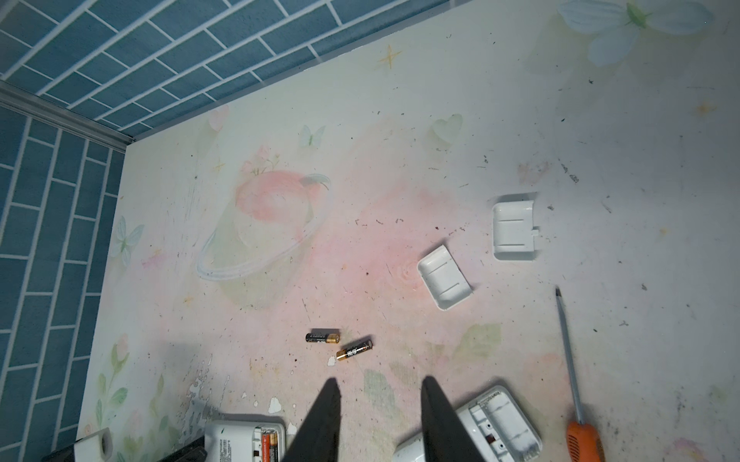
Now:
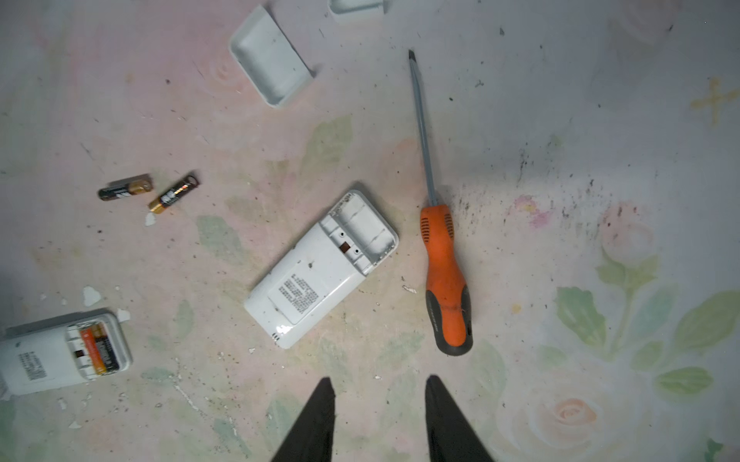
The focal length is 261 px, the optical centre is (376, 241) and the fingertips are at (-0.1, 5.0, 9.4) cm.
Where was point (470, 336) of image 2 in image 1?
out of view
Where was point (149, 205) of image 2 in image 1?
[336, 353]
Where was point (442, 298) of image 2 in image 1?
out of view
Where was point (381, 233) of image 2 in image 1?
[524, 433]
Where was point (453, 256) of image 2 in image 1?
out of view
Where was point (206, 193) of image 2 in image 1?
[376, 353]
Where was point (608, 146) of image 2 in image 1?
out of view
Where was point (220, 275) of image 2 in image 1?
[373, 421]
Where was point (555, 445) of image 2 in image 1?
out of view
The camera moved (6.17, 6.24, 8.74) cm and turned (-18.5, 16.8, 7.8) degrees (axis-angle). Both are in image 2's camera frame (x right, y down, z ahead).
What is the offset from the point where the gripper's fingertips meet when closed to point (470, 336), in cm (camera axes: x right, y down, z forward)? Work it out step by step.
In image 1: out of view, so can't triangulate
Depth ≈ 18.3 cm
Right of the camera ≈ 6.6 cm
Down from the camera ≈ 6.2 cm
From the fingertips = (right, down, depth) − fingertips = (6.6, 6.2, 18.3) − (-0.1, 5.0, 9.4) = (6.7, 1.2, 8.9) cm
Between the fingers? no
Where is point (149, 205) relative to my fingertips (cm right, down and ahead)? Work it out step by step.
In image 1: (336, 353)
Lens distortion: small
Without the rotation = (336, 353) rotated by (18.5, -16.8, -7.8) degrees = (269, 277)
Disparity in x = 269 − 149 = 120 px
Pixels from centre = 269 − 376 = -107 px
Depth = (focal length × move right − pixels from centre × move ahead) / disparity = (261 × 6.17 − (-107) × 8.74) / 120 = (1610.37 − (-935.18)) / 120 = 2545.55 / 120 = 21.2 cm
Right of the camera = (x − centre x) × depth / focal length = (149 − 376) × 21.2 / 261 = -18.4 cm
Down from the camera = (y − centre y) × depth / focal length = (205 − 241) × 21.2 / 261 = -2.9 cm
From the fingertips = (right, down, depth) − fingertips = (-18.4, -2.9, 21.2) − (-0.1, 5.0, 9.4) = (-18.3, -7.9, 11.8) cm
Between the fingers? no
